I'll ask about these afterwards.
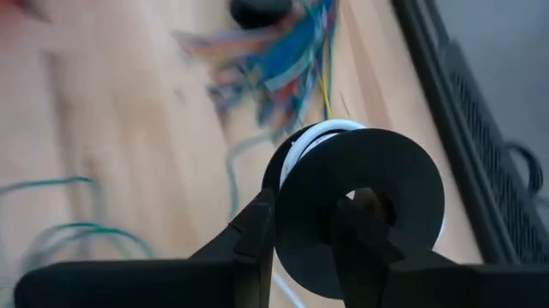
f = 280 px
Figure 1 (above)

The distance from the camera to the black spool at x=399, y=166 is 3.9 inches.
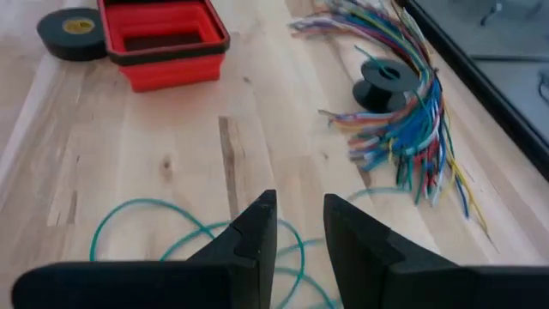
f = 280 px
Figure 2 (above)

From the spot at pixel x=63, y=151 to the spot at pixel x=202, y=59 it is 5.9 inches.
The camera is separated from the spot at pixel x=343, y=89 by 13.7 inches.
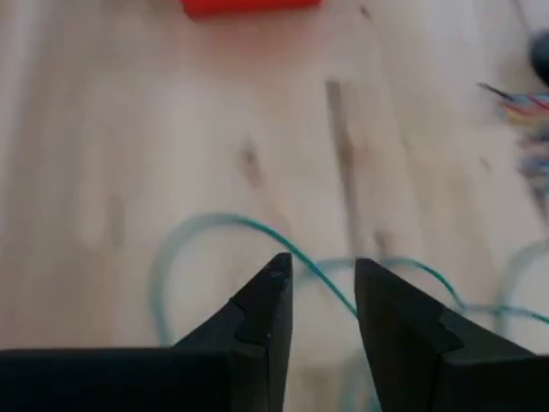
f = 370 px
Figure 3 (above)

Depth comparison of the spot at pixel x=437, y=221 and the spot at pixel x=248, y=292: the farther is the spot at pixel x=437, y=221.
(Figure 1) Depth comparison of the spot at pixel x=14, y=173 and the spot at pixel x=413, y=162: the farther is the spot at pixel x=14, y=173.
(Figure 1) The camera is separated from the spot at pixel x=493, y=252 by 10.8 inches.
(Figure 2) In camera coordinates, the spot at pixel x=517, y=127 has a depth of 13.4 inches.
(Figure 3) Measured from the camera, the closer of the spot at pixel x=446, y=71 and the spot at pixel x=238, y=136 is the spot at pixel x=238, y=136.
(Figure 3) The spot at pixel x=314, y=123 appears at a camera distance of 8.7 inches.
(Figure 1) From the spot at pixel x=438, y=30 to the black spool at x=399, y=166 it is 11.5 inches.
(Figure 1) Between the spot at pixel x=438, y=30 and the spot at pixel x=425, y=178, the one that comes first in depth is the spot at pixel x=425, y=178.
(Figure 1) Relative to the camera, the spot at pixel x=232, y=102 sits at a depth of 10.2 inches.
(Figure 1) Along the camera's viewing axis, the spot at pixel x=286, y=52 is 10.3 inches out.
